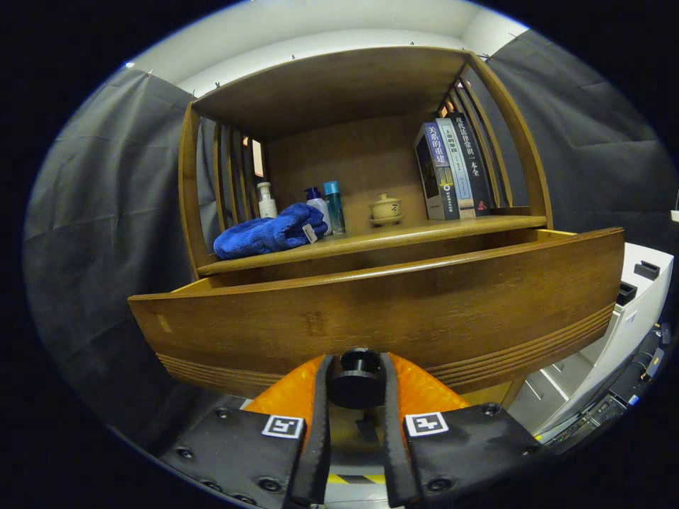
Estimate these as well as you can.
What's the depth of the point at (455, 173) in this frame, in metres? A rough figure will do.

Roughly 0.40 metres

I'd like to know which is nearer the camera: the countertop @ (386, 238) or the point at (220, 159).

The countertop @ (386, 238)

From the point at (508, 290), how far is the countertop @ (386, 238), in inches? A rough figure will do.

Roughly 7 inches

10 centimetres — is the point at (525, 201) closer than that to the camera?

No

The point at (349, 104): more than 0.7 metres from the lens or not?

No

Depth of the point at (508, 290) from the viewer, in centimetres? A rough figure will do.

Roughly 13 centimetres

